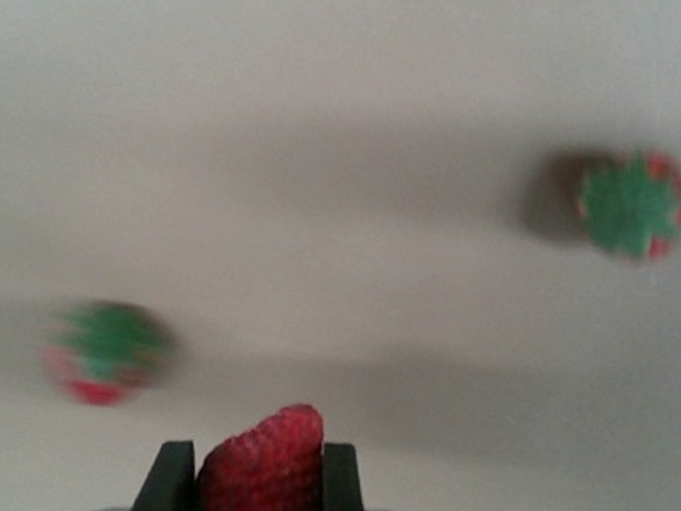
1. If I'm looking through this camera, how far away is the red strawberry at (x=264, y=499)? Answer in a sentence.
The range from the camera to the red strawberry at (x=264, y=499) is 5.7 inches.
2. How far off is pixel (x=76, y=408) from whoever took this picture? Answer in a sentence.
Pixel (x=76, y=408) sits 9.4 inches from the camera.
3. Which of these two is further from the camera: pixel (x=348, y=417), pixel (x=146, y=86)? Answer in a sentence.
Between pixel (x=348, y=417) and pixel (x=146, y=86), the one lying at greater depth is pixel (x=348, y=417).
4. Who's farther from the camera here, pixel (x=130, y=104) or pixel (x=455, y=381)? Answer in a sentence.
Ranking pixel (x=130, y=104) and pixel (x=455, y=381) by depth, the farther comes out as pixel (x=455, y=381).
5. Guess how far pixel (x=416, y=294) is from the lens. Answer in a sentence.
The camera is separated from pixel (x=416, y=294) by 8.8 inches.
